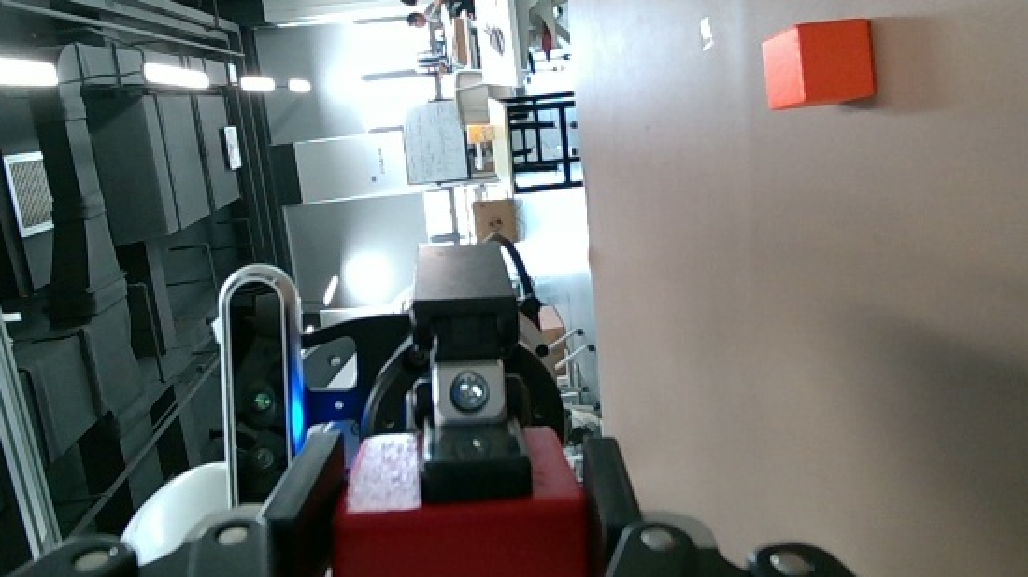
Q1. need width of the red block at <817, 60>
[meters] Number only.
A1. 0.067

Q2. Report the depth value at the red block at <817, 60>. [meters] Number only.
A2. 0.455

